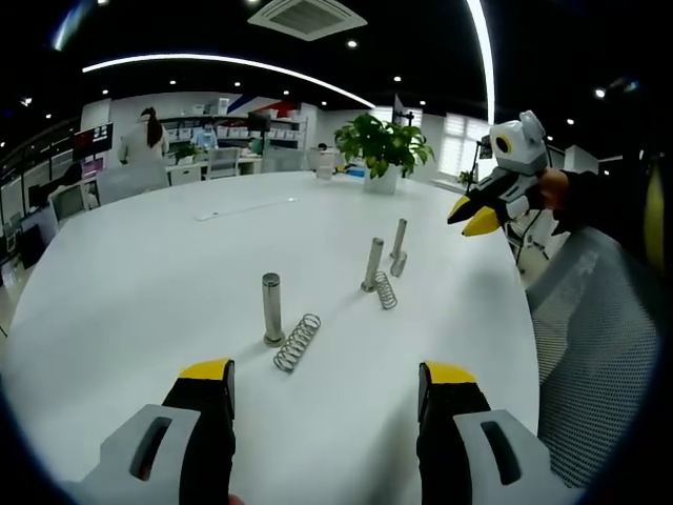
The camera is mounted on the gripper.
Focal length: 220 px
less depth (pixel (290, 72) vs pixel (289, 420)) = pixel (289, 420)
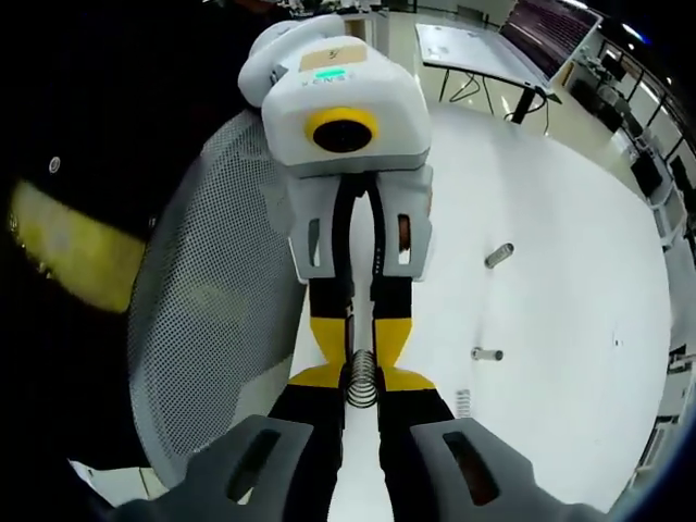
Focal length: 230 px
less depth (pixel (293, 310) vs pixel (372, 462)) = pixel (372, 462)
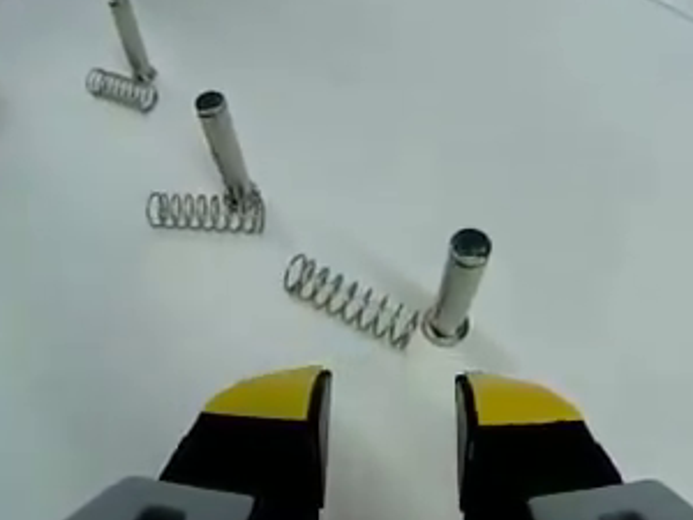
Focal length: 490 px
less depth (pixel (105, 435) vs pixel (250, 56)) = pixel (105, 435)
